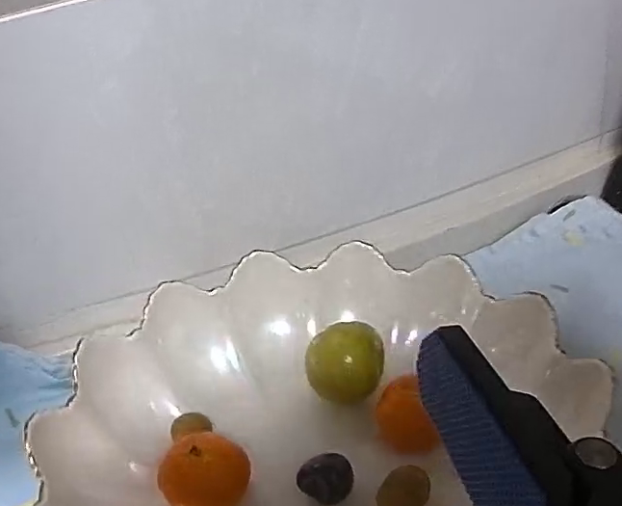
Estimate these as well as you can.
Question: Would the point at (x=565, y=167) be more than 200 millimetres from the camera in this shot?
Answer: yes

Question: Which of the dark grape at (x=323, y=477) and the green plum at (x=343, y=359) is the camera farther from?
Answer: the green plum

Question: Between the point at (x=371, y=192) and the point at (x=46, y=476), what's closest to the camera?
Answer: the point at (x=46, y=476)

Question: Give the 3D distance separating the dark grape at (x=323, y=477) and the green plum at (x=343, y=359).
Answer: 71 millimetres

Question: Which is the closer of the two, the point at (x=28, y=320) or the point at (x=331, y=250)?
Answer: the point at (x=28, y=320)

